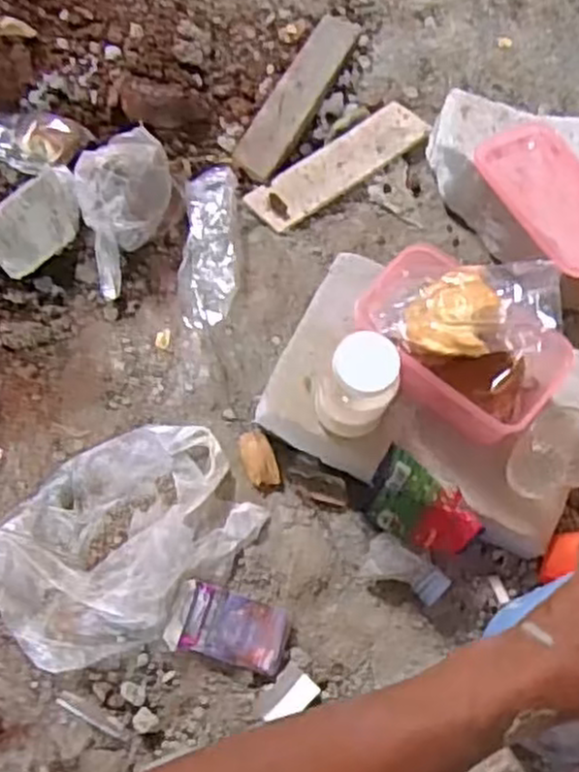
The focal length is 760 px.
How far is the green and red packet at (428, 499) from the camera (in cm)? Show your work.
Endpoints: (376, 471), (470, 543)
Actual size ≈ 10.8 cm
Size in the image = sqrt((470 - 376)^2 + (543 - 471)^2) = 118 px
Depth = focal length * actual size / size in the image = 760 * 10.8 / 118 = 69.6 cm
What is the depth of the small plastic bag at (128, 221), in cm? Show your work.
Endpoints: (81, 153), (118, 297)
Actual size ≈ 16.7 cm
Size in the image = sqrt((118 - 81)^2 + (297 - 153)^2) = 149 px
Depth = focal length * actual size / size in the image = 760 * 16.7 / 149 = 85.2 cm
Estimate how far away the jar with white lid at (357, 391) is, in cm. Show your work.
Endpoints: (384, 336), (332, 434)
Actual size ≈ 10.0 cm
Size in the image = sqrt((384 - 332)^2 + (434 - 336)^2) = 111 px
Depth = focal length * actual size / size in the image = 760 * 10.0 / 111 = 68.5 cm
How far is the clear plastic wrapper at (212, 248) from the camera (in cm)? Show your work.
Endpoints: (212, 167), (205, 329)
Actual size ≈ 18.3 cm
Size in the image = sqrt((212 - 205)^2 + (329 - 167)^2) = 162 px
Depth = focal length * actual size / size in the image = 760 * 18.3 / 162 = 85.9 cm
